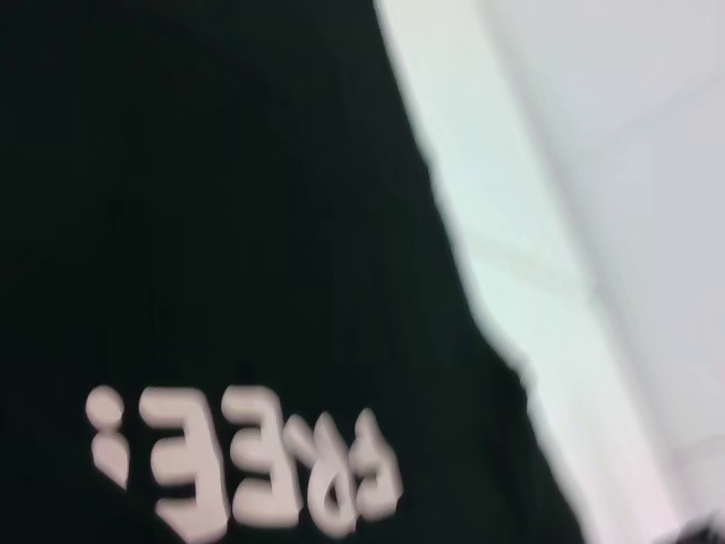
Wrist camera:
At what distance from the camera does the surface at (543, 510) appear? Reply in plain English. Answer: The camera is separated from the surface at (543, 510) by 0.454 m.
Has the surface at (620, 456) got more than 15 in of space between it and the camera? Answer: Yes
